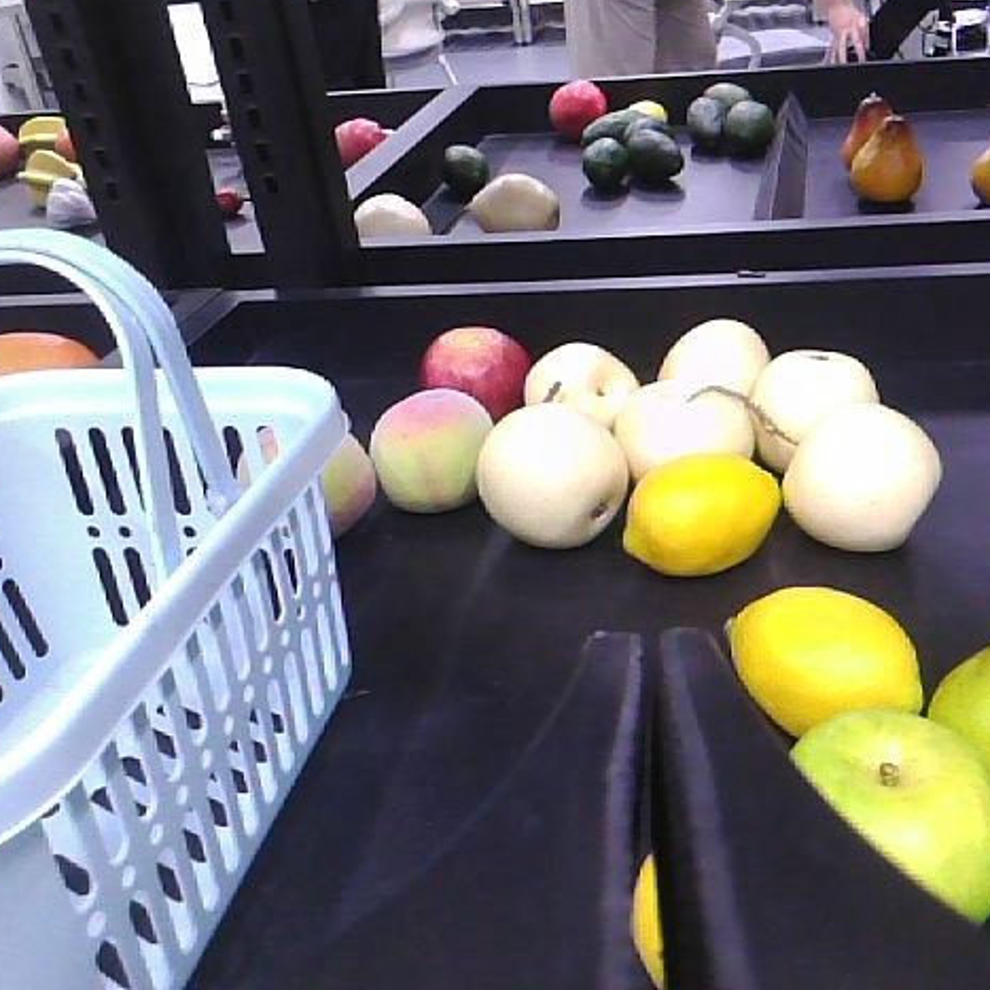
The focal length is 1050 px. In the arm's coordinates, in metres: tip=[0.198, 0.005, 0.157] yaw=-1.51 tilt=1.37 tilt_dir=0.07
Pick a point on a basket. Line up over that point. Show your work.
Basket: pixel (160, 651)
Spot straight below the gripper: below the picture
Gap right in the picture ≈ -0.147 m
Gap up in the picture ≈ 0.153 m
Picture right, in the arm's axes = (cos(yaw), sin(yaw)) = (cos(-1.51), sin(-1.51)) = (0.061, -0.998)
Picture up, in the arm's axes = (-sin(yaw), cos(yaw)) = (0.998, 0.061)
Move = gap right × picture right + gap up × picture up = -0.147 × (0.061, -0.998) + 0.153 × (0.998, 0.061) = (0.144, 0.156) m
New position = tip + move = (0.198, 0.005) + (0.144, 0.156) = (0.342, 0.161) m
Distance to move = √(0.144² + 0.156²) = 0.212 m
Already lined up (within 0.02 m)? 0.212 ≥ 0.02, so no
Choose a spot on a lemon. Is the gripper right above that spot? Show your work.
Lemon: pixel (704, 507)
Spot straight below the gripper: below the picture
Gap right in the picture ≈ 0.033 m
Gap up in the picture ≈ 0.359 m
Picture right, in the arm's axes = (cos(yaw), sin(yaw)) = (cos(-1.51), sin(-1.51)) = (0.061, -0.998)
Picture up, in the arm's axes = (-sin(yaw), cos(yaw)) = (0.998, 0.061)
Move = gap right × picture right + gap up × picture up = 0.033 × (0.061, -0.998) + 0.359 × (0.998, 0.061) = (0.360, -0.011) m
New position = tip + move = (0.198, 0.005) + (0.360, -0.011) = (0.558, -0.006) m
Distance to move = √(0.360² + (-0.011)²) = 0.360 m
Lined up (within 0.02 m)? 0.360 ≥ 0.02, so no
